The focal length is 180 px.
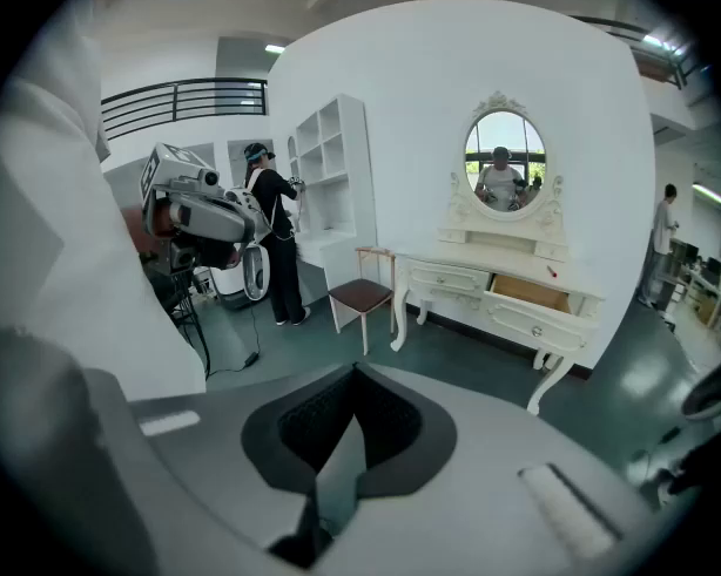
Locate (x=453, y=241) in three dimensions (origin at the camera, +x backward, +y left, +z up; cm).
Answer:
(-92.5, -53.3, 26.5)

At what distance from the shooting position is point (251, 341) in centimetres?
146.8

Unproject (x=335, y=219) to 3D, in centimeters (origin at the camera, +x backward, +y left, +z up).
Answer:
(-179.3, 26.8, 72.3)

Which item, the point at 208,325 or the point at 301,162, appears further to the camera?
the point at 208,325

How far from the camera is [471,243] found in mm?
903

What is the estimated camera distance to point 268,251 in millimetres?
1353

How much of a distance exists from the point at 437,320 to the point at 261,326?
65.65 inches

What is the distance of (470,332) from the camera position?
1.191 meters

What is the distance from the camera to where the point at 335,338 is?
1415mm

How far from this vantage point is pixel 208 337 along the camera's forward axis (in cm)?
155.1

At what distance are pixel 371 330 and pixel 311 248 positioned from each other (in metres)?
0.809

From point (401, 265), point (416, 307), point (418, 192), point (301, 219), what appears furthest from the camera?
point (301, 219)

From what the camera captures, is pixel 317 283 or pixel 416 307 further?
pixel 317 283

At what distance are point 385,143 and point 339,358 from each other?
162.7 cm

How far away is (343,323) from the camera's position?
1.503 metres

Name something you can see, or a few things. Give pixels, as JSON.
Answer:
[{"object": "drawer", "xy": [530, 292]}]

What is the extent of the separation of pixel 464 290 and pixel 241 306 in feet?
7.986

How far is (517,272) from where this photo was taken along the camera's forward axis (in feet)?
1.766
